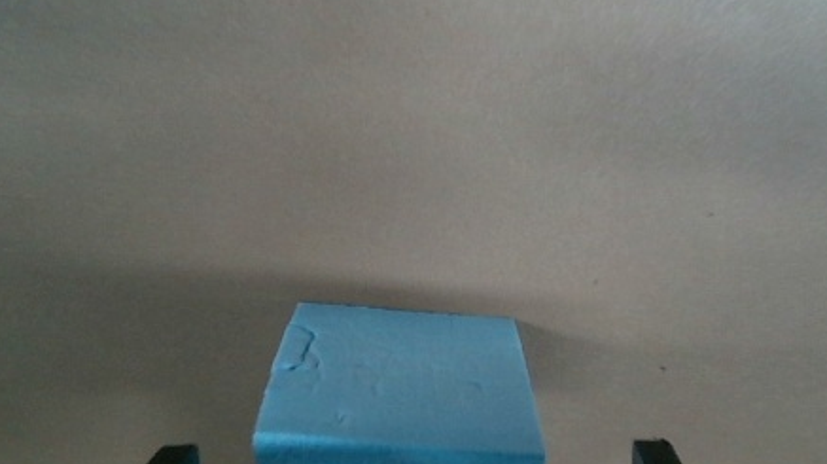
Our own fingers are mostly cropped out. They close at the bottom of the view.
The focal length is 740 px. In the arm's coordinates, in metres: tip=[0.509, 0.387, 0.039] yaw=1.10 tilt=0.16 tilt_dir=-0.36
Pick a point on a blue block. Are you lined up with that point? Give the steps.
Blue block: pixel (400, 453)
Going straight down, the gripper lands at: (418, 457)
Error right in the image ~ -0.001 m
Error up in the image ~ 0.016 m
Image right, in the arm's axes = (cos(yaw), sin(yaw)) = (cos(1.10), sin(1.10)) = (0.454, 0.891)
Image up, in the arm's axes = (-sin(yaw), cos(yaw)) = (-0.891, 0.454)
Move = error right * image right + error up * image up = -0.001 * (0.454, 0.891) + 0.016 * (-0.891, 0.454) = (-0.015, 0.006) m
New position = tip + move = (0.509, 0.387) + (-0.015, 0.006) = (0.494, 0.393) m
Length of the move = sqrt((-0.015)**2 + 0.006**2) = 0.016 m
Lined up (within 0.02 m)? 0.016 < 0.02, so yes
